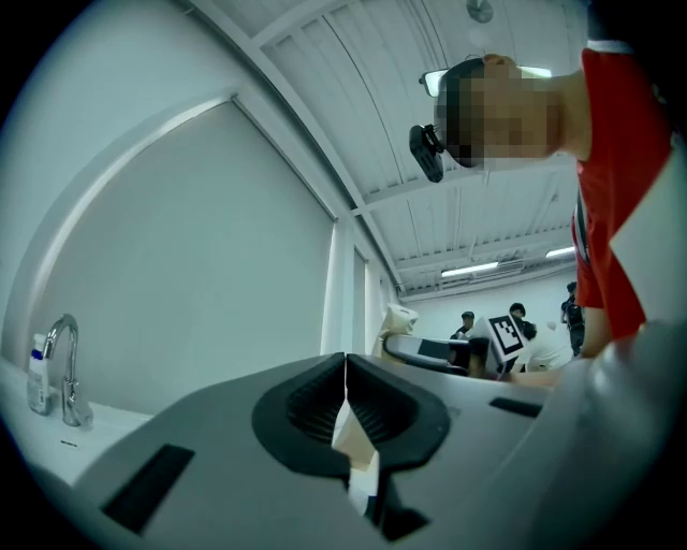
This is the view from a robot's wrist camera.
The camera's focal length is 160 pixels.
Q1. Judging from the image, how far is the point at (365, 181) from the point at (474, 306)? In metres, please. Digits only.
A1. 3.8

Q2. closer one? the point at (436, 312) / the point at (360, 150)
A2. point at (360, 150)

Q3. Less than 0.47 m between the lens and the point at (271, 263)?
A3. No.

